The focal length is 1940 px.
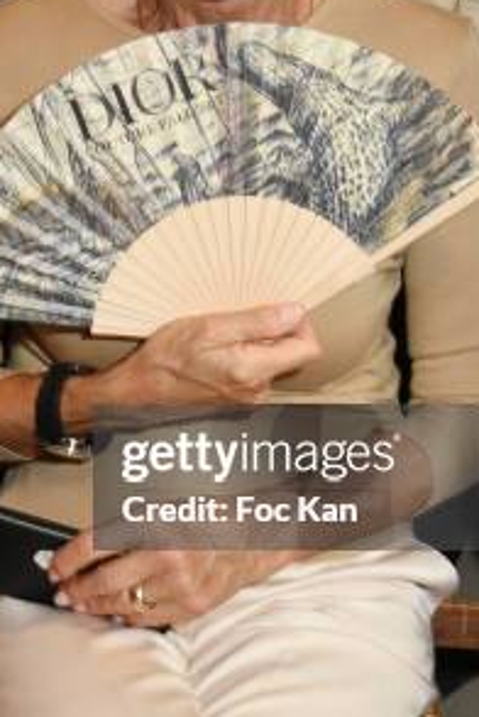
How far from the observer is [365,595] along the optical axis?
1.65m

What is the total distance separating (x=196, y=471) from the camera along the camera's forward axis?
1.57 metres

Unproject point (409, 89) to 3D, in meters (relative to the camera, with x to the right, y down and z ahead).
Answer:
(0.14, -0.22, 1.56)

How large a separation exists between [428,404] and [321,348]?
5.3 inches

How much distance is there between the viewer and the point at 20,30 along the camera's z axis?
1.75m

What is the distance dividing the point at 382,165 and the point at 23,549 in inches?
17.2

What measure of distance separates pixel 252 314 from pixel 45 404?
22cm

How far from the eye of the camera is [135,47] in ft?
5.04

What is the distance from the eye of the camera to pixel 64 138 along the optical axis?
5.06ft

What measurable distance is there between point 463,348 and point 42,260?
416mm

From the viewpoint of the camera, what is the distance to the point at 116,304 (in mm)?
1555

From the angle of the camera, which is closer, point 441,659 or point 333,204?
point 333,204

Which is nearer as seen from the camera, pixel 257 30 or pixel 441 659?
pixel 257 30

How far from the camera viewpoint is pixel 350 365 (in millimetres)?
1753

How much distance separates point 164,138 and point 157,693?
437mm

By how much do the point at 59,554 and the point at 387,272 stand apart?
398 millimetres

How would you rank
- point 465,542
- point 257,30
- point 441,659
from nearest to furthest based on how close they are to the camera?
point 257,30 → point 465,542 → point 441,659

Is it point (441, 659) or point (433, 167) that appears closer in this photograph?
point (433, 167)

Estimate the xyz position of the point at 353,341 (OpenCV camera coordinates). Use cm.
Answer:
(10, -2, 173)

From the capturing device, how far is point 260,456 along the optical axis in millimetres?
1578

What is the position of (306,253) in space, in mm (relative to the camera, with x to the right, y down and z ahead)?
(54, -84, 1549)

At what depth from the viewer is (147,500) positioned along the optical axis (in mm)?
1560

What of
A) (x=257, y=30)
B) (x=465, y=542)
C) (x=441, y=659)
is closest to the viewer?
(x=257, y=30)
